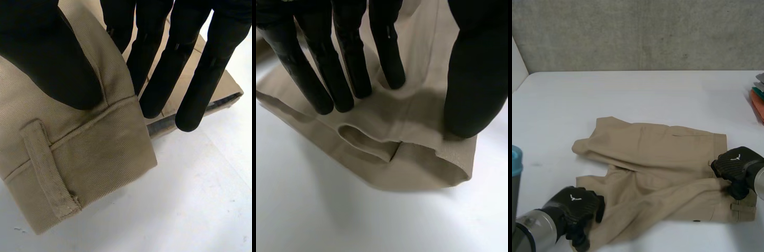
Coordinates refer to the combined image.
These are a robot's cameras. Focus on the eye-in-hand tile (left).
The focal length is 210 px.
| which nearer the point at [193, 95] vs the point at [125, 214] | the point at [193, 95] |
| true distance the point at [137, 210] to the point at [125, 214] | 1.2cm |
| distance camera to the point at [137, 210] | 16.8cm |
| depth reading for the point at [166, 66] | 12.8cm |
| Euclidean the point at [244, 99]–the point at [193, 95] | 23.2cm |
